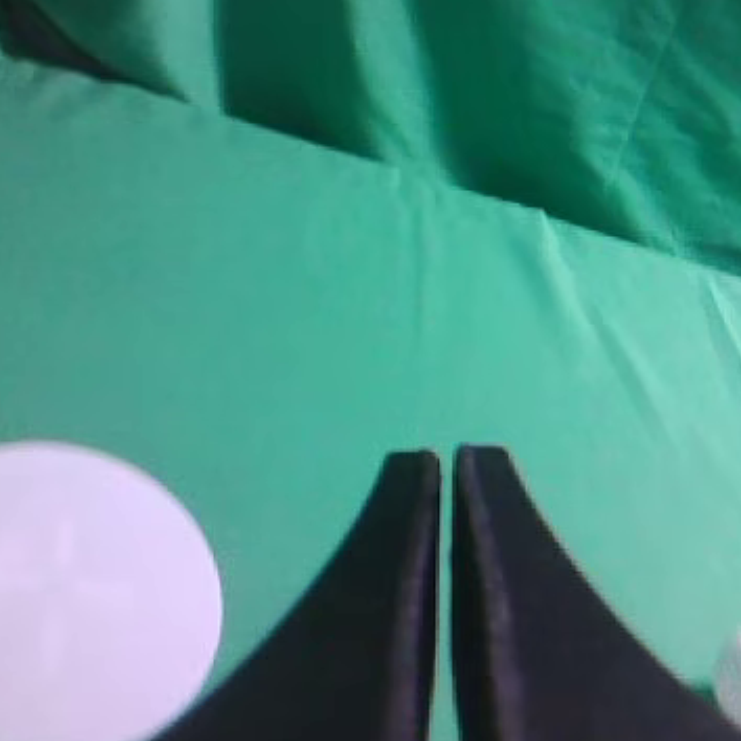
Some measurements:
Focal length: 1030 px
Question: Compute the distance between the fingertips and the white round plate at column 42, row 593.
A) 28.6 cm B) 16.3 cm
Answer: A

